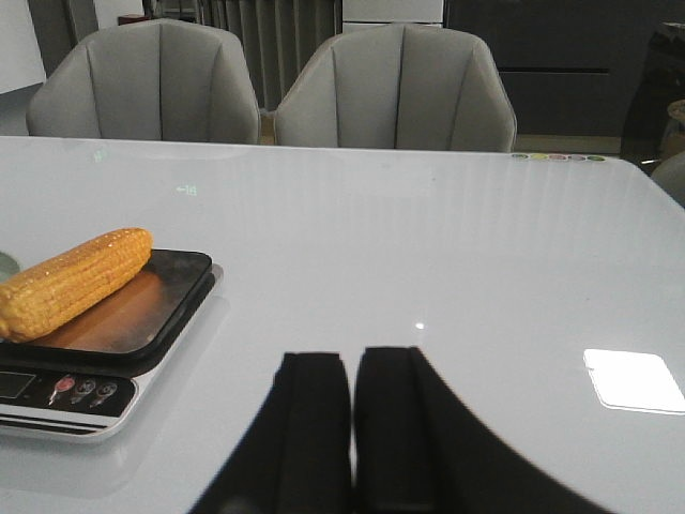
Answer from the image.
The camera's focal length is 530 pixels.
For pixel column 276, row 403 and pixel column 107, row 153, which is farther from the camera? pixel column 107, row 153
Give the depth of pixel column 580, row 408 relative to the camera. about 13.9 inches
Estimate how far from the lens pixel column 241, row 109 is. about 42.2 inches
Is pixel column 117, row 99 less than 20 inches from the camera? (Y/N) N
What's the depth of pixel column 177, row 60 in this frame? about 45.5 inches
